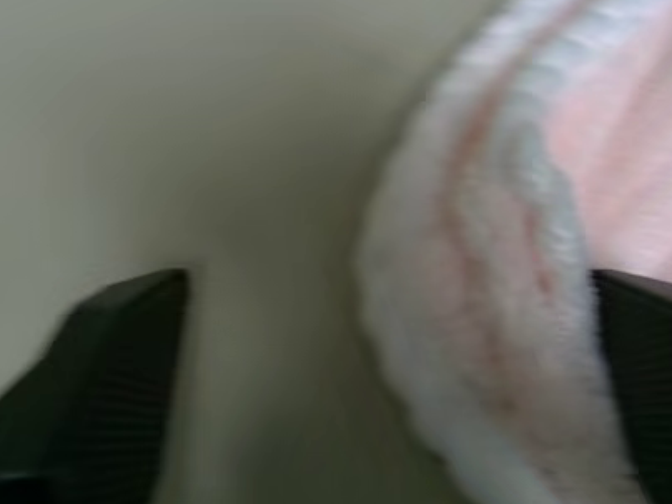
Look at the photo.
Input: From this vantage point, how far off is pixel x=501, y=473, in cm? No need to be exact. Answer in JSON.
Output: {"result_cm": 9}
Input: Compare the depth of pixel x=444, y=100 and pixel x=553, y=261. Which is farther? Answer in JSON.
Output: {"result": "pixel x=444, y=100"}
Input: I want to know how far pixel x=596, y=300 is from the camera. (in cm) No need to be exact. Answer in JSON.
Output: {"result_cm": 9}
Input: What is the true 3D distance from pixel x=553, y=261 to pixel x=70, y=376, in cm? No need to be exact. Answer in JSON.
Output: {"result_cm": 6}
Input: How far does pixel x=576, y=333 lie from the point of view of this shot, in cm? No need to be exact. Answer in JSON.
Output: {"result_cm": 9}
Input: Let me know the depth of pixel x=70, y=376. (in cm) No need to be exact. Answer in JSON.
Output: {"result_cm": 7}
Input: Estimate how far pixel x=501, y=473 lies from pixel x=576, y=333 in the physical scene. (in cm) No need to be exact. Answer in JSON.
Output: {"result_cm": 2}
